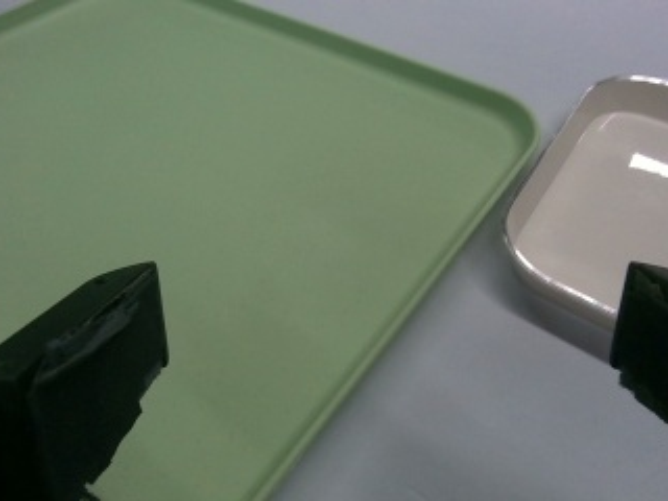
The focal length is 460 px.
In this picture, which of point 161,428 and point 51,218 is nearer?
point 161,428

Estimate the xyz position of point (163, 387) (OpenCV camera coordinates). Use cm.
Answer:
(-6.3, 5.1, 17.0)

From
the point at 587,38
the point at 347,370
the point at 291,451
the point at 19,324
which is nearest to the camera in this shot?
the point at 291,451

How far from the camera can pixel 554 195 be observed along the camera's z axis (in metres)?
0.211

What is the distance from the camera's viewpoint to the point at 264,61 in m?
0.293

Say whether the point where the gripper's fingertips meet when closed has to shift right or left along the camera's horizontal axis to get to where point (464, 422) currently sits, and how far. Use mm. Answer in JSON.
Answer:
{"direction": "right", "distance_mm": 33}

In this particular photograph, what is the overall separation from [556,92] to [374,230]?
0.483 feet

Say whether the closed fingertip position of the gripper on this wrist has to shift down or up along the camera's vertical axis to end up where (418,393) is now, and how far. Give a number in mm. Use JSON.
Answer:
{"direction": "down", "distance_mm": 45}

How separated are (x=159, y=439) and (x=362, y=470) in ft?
0.233

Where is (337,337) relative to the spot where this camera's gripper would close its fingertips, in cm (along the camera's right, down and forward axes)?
(-1.1, 2.7, 6.4)

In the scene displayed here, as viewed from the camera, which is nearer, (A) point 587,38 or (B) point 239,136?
(B) point 239,136

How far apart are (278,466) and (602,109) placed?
0.237m

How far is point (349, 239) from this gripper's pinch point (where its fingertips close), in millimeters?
92

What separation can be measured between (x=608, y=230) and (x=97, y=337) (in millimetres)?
204

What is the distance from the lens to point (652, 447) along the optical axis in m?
0.145

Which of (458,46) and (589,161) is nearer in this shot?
(589,161)

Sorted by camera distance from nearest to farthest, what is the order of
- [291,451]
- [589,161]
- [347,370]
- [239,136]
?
[291,451]
[347,370]
[589,161]
[239,136]

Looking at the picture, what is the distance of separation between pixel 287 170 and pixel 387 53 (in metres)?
0.103

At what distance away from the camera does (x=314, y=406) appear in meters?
0.161

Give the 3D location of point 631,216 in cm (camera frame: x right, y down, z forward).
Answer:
(13.5, -1.6, 20.1)

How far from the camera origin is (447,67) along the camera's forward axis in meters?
0.280

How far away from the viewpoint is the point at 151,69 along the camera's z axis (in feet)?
0.986

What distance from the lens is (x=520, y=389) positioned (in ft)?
0.525

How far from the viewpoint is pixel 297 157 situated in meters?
0.238

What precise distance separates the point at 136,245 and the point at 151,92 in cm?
12.2

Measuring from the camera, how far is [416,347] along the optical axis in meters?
0.173

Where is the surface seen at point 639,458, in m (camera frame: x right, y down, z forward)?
(0.100, 0.068, 0.144)
